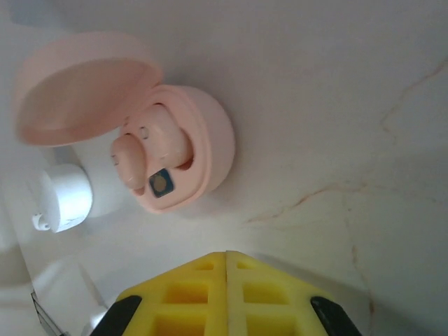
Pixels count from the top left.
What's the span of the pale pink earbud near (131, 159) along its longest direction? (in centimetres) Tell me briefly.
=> The estimate for the length of the pale pink earbud near (131, 159) is 2 cm.
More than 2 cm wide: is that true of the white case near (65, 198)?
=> Yes.
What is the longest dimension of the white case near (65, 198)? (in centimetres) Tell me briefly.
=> Lengthwise, the white case near (65, 198) comes in at around 5 cm.
